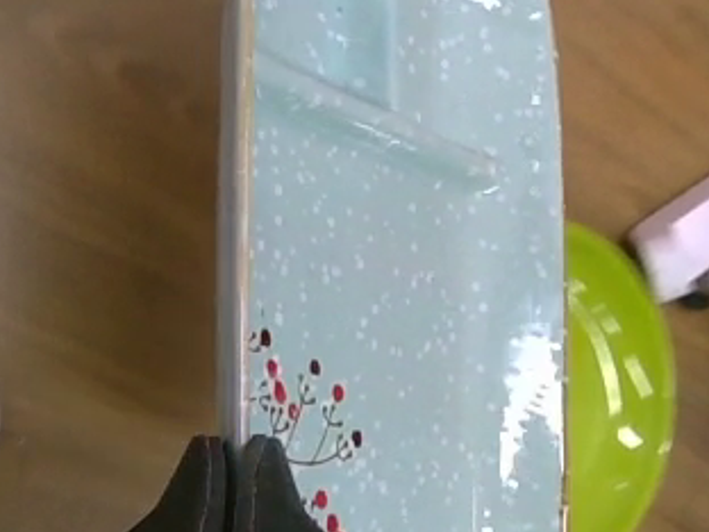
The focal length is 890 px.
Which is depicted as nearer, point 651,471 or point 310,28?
point 310,28

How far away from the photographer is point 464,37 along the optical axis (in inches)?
9.92

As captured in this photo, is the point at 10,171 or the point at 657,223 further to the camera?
the point at 657,223

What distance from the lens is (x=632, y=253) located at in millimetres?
413

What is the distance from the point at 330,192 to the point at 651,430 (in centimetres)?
24.1

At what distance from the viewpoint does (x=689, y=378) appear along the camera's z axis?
0.431m

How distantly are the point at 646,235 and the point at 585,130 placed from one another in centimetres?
5.2

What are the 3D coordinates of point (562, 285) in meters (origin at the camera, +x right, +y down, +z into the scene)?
(0.057, 0.006, 0.254)

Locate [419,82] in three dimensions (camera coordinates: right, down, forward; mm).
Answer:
(17, -49, 245)

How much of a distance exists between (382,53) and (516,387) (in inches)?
3.80

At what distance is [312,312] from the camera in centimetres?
20.3

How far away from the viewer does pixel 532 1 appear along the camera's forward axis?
25.4 centimetres

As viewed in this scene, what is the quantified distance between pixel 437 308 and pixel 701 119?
257mm

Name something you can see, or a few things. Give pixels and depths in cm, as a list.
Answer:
- mint rectangular divided tray (403, 219): 23.6 cm

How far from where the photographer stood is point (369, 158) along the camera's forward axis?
0.750 feet

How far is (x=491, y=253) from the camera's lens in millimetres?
254

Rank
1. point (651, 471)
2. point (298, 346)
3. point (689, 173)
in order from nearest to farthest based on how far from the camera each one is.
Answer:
1. point (298, 346)
2. point (651, 471)
3. point (689, 173)

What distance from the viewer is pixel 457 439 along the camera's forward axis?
0.777 ft
